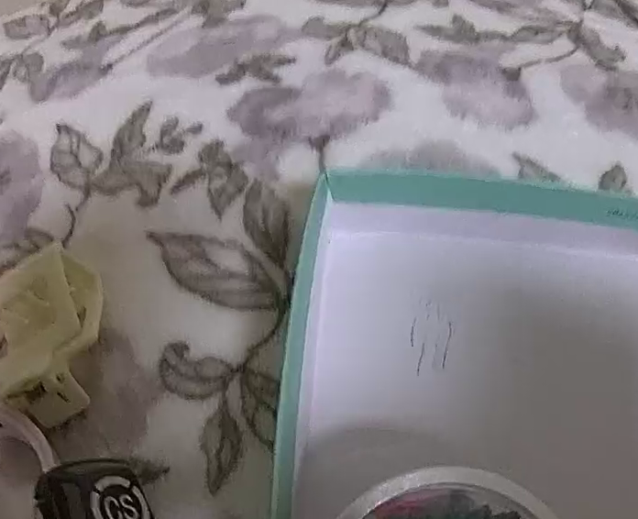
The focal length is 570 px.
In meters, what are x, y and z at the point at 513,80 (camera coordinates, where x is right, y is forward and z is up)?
(0.088, 0.255, 0.091)

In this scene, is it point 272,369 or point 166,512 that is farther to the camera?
point 272,369

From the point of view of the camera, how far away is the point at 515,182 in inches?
7.09

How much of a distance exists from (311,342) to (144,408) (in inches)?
2.39

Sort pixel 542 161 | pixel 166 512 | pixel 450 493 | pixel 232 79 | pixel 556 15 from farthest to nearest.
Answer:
pixel 556 15 > pixel 232 79 > pixel 542 161 > pixel 166 512 > pixel 450 493

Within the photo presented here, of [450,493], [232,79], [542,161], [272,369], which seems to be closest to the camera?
[450,493]

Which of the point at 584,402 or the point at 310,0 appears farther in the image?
the point at 310,0

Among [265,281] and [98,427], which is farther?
[265,281]

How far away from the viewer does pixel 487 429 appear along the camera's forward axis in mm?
161

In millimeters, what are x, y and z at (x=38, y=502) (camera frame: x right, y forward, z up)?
(-85, 138, -61)

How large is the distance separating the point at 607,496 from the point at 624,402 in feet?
0.111

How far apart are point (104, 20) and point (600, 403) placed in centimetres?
34.4

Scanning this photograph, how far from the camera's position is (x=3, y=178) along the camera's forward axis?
250 mm

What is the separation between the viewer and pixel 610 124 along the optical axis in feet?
0.782

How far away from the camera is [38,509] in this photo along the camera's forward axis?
5.46 inches

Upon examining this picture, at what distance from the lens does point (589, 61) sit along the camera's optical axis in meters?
0.266

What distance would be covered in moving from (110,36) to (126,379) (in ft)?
0.727

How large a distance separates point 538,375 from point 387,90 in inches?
5.83

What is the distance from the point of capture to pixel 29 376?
0.165 m

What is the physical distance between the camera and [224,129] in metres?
0.245

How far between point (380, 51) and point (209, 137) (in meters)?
0.094

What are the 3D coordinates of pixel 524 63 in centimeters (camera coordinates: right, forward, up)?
(9.6, 26.3, 10.4)

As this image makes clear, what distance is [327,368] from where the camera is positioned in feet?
0.582
